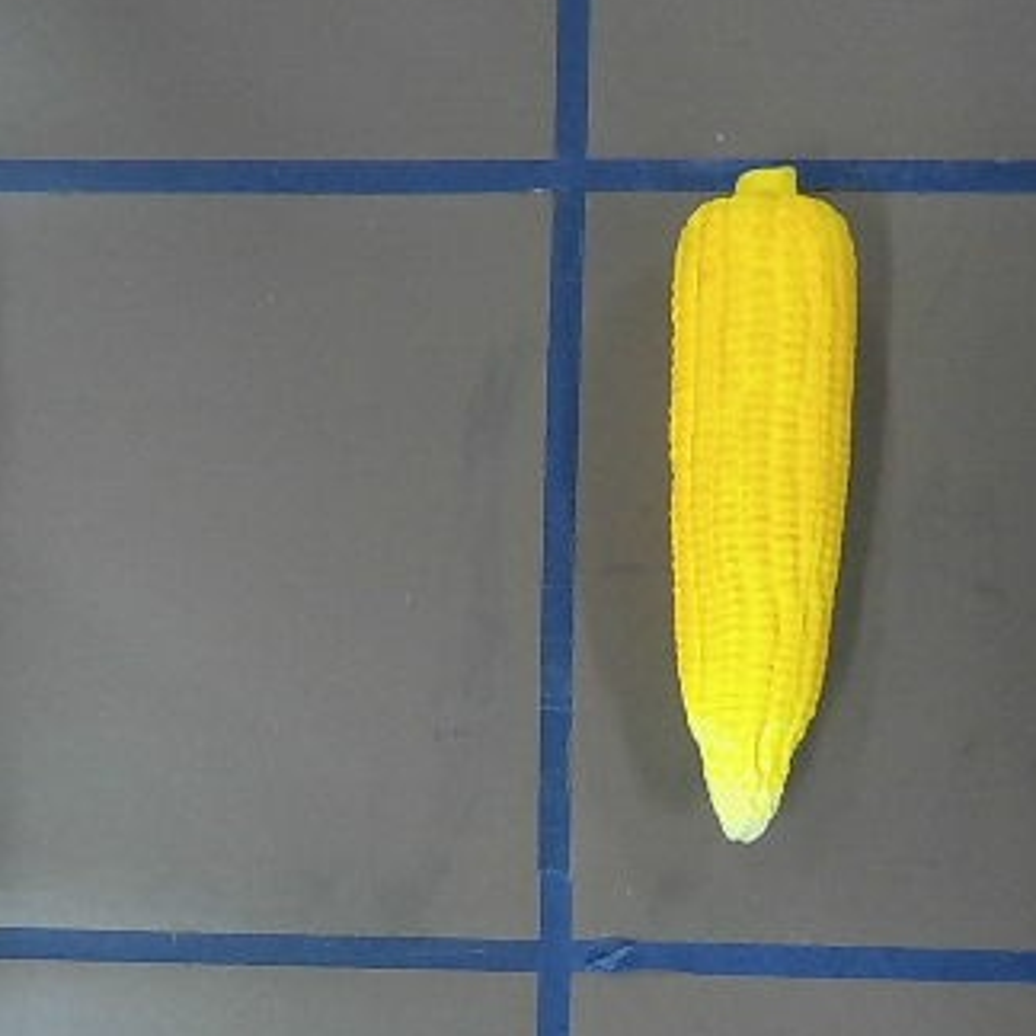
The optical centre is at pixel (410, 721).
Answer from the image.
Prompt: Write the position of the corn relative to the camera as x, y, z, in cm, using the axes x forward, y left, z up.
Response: (40.3, -9.6, 12.7)

